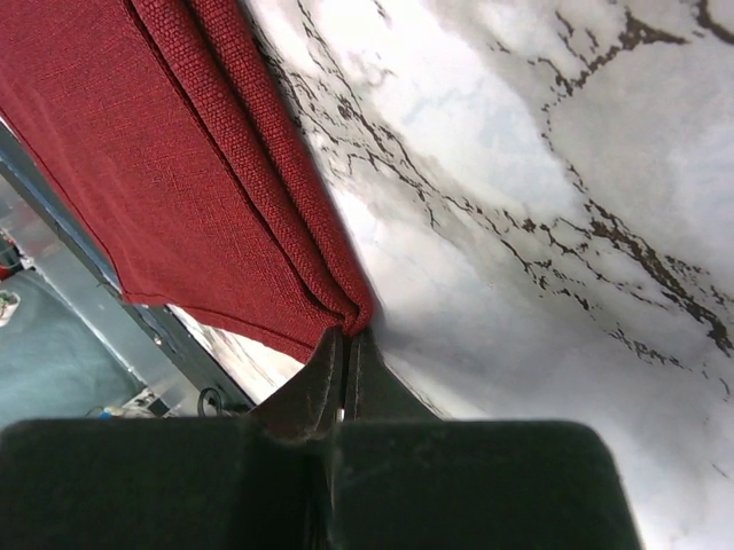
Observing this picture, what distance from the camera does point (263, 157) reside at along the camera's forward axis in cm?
11.7

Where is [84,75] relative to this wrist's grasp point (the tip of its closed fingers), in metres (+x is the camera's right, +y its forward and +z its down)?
(-0.092, 0.003, -0.089)

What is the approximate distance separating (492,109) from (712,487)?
0.303ft

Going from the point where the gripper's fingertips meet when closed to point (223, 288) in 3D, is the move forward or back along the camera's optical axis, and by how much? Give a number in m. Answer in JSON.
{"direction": "forward", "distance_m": 0.044}

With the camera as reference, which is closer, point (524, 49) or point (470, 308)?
point (524, 49)

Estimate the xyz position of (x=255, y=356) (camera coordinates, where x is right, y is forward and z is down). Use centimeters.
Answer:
(-6.6, 25.7, 4.5)

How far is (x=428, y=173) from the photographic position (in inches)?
3.60

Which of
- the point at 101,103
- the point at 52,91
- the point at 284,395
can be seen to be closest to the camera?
the point at 284,395

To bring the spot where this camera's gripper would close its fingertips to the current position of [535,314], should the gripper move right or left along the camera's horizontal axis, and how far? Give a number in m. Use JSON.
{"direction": "right", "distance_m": 0.042}

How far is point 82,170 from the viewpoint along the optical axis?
22.5 centimetres

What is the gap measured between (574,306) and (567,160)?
3.1 cm

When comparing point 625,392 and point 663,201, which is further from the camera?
point 625,392

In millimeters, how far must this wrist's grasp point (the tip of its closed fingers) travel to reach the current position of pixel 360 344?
24

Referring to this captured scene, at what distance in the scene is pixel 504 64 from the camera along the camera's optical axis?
2.70 inches

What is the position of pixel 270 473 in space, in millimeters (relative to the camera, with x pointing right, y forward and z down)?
(-10, 45, 20)

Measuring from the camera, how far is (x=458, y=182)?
3.47 inches

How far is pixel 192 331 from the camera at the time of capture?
0.320m

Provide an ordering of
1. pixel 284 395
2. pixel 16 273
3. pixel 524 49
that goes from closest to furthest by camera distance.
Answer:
pixel 524 49, pixel 284 395, pixel 16 273

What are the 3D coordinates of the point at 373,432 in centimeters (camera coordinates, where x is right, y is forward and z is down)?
(0.0, 3.3, 1.1)

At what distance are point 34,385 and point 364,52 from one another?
111.2 centimetres

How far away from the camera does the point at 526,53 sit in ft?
0.214

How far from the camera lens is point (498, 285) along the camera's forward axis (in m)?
0.099

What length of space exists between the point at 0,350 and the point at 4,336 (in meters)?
0.028

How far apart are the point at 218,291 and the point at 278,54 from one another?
0.124m

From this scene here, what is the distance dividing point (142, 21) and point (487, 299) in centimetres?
10.8

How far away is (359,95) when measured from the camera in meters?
0.090

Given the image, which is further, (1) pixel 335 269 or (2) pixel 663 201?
(1) pixel 335 269
